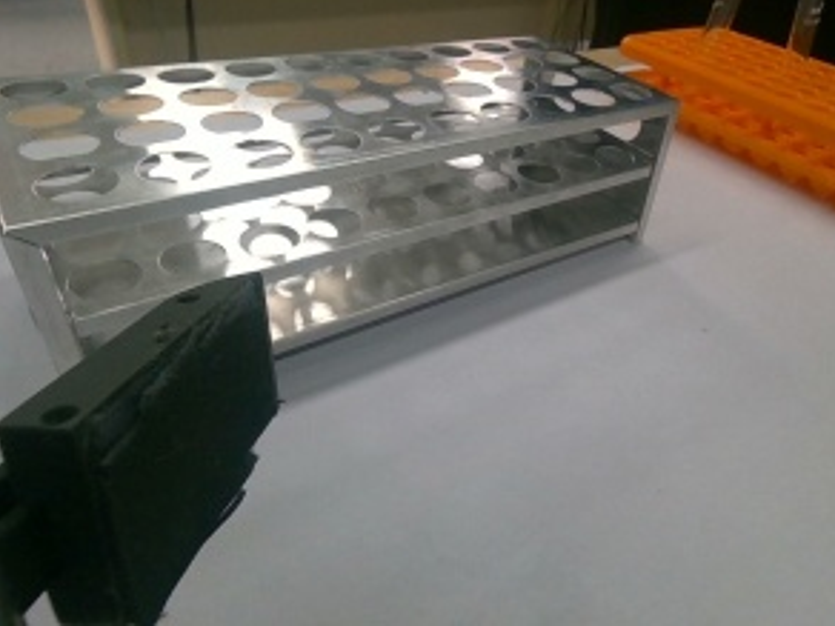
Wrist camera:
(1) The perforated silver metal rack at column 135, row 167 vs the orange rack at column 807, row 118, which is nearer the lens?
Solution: That's the perforated silver metal rack.
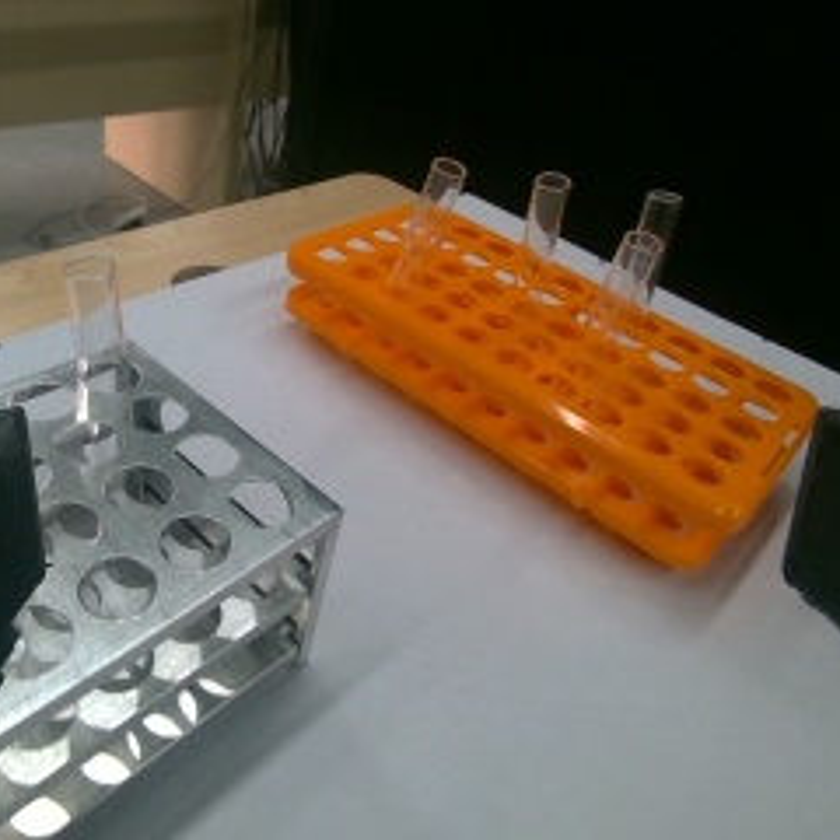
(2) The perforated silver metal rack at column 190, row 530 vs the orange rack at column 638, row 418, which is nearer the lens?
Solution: That's the perforated silver metal rack.
